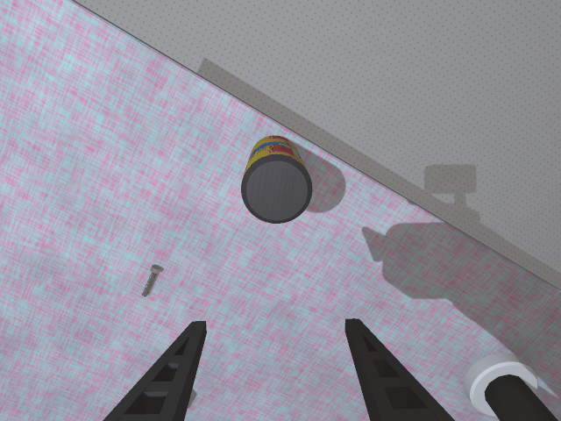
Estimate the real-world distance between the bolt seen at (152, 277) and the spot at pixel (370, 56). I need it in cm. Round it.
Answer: 106 centimetres
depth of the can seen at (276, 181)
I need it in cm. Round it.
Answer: 26 centimetres
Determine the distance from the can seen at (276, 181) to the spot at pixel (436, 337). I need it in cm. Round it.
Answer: 34 centimetres
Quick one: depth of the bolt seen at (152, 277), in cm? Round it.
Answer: 42 centimetres
